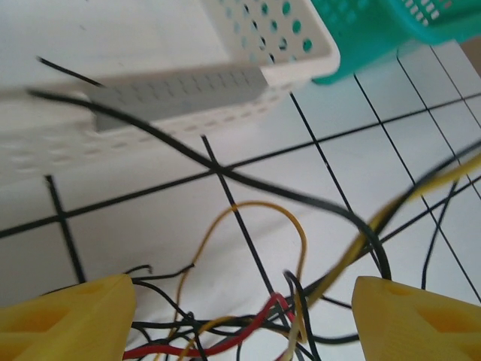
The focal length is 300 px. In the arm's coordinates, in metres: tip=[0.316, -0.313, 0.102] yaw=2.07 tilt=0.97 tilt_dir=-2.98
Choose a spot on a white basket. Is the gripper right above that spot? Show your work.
White basket: pixel (248, 45)
Where the gripper would land: (174, 302)
Error right in the picture ≈ 0.032 m
Error up in the picture ≈ 0.183 m
Picture right, in the arm's axes = (cos(yaw), sin(yaw)) = (cos(2.07), sin(2.07)) = (-0.479, 0.878)
Picture up, in the arm's axes = (-sin(yaw), cos(yaw)) = (-0.878, -0.479)
Move = error right × picture right + error up × picture up = 0.032 × (-0.479, 0.878) + 0.183 × (-0.878, -0.479) = (-0.176, -0.060) m
New position = tip + move = (0.316, -0.313) + (-0.176, -0.060) = (0.140, -0.373) m
Length of the move = √((-0.176)² + (-0.060)²) = 0.186 m
Lined up (within 0.02 m)? 0.186 ≥ 0.02, so no
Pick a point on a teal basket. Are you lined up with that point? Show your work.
Teal basket: pixel (361, 37)
Where the gripper would land: (174, 302)
Error right in the picture ≈ 0.103 m
Error up in the picture ≈ 0.179 m
Picture right, in the arm's axes = (cos(yaw), sin(yaw)) = (cos(2.07), sin(2.07)) = (-0.479, 0.878)
Picture up, in the arm's axes = (-sin(yaw), cos(yaw)) = (-0.878, -0.479)
Move = error right × picture right + error up × picture up = 0.103 × (-0.479, 0.878) + 0.179 × (-0.878, -0.479) = (-0.206, 0.005) m
New position = tip + move = (0.316, -0.313) + (-0.206, 0.005) = (0.110, -0.308) m
Length of the move = √((-0.206)² + 0.005²) = 0.206 m
Lined up (within 0.02 m)? 0.206 ≥ 0.02, so no
